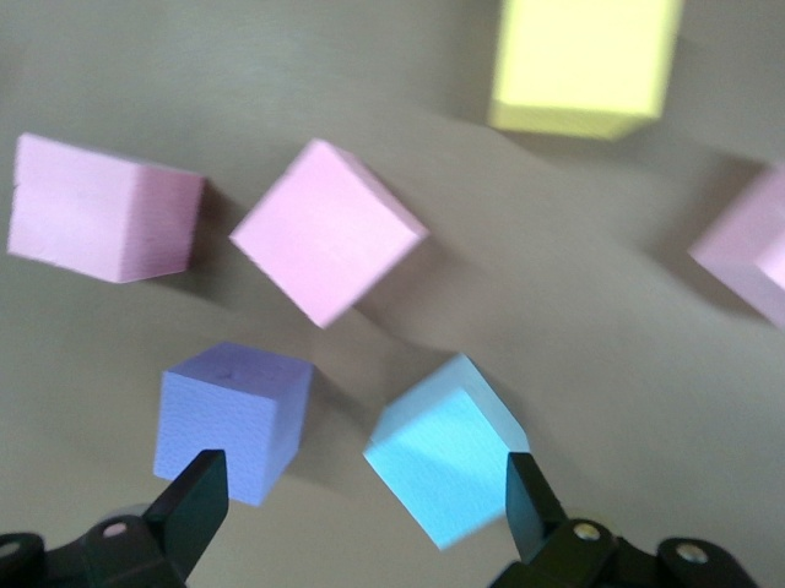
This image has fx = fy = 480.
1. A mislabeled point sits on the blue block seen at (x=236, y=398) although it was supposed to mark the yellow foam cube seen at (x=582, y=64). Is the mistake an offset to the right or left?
Left.
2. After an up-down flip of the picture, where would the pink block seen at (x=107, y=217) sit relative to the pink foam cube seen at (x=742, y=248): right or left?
Left.
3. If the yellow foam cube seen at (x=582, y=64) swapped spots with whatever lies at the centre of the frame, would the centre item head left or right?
Right.
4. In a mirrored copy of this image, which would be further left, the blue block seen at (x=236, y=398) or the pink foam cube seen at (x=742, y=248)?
The pink foam cube.
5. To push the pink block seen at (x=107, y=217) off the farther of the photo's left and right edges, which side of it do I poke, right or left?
Left.
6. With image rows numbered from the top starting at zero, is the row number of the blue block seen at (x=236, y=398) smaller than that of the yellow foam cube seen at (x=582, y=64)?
No.
